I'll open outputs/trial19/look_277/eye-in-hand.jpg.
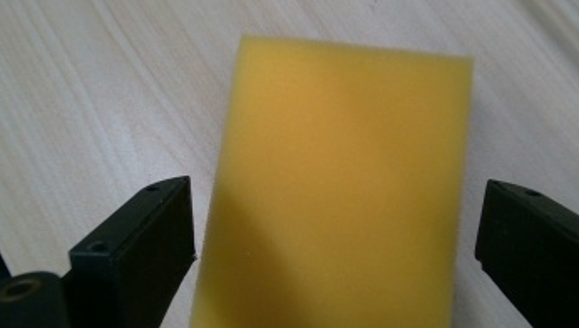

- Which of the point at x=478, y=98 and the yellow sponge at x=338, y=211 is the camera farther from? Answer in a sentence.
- Of the point at x=478, y=98 and the yellow sponge at x=338, y=211, the more distant from the viewpoint is the point at x=478, y=98.
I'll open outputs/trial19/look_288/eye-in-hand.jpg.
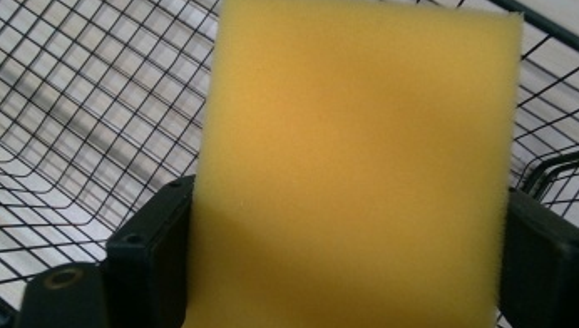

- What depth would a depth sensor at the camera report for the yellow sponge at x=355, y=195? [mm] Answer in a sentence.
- The yellow sponge at x=355, y=195 has a depth from the camera of 77 millimetres.
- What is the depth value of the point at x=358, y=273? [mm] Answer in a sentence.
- From where the picture was taken, the point at x=358, y=273 is about 76 millimetres away.
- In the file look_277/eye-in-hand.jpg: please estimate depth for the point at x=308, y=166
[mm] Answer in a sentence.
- The point at x=308, y=166 appears at a camera distance of 106 millimetres.
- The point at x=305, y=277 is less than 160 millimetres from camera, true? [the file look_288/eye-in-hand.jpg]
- yes
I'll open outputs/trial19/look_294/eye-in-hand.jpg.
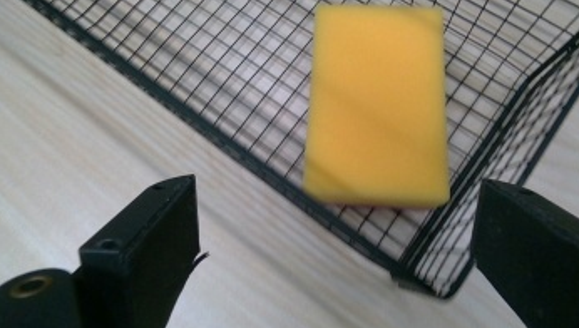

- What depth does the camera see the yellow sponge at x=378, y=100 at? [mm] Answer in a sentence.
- From the viewpoint of this photo, the yellow sponge at x=378, y=100 is 174 millimetres away.
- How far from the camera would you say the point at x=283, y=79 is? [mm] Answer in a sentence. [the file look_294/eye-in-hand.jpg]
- From where the picture was taken, the point at x=283, y=79 is about 227 millimetres away.
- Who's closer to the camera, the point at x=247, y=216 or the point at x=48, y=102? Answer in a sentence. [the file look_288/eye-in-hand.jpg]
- Depth-wise, of the point at x=247, y=216 and the point at x=48, y=102, the nearer is the point at x=247, y=216.
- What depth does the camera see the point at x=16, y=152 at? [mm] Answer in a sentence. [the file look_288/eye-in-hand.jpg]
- The camera depth at the point at x=16, y=152 is 186 millimetres.
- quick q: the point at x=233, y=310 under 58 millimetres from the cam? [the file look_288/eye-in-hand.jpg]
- no
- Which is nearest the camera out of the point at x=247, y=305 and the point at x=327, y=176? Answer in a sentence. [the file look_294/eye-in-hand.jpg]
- Depth-wise, of the point at x=247, y=305 and the point at x=327, y=176, the nearer is the point at x=327, y=176.
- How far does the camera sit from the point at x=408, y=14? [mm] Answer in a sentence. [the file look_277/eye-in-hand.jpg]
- The point at x=408, y=14 lies at roughly 137 millimetres from the camera.
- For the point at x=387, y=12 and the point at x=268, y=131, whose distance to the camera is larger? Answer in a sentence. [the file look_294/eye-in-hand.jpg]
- For the point at x=387, y=12 versus the point at x=268, y=131, the deeper object is the point at x=268, y=131.
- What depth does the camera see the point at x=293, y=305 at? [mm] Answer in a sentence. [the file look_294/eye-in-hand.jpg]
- The camera's distance to the point at x=293, y=305 comes out to 192 millimetres.
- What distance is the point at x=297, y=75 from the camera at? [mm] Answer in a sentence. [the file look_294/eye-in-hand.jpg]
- Relative to the camera, the point at x=297, y=75 sits at a depth of 226 millimetres.
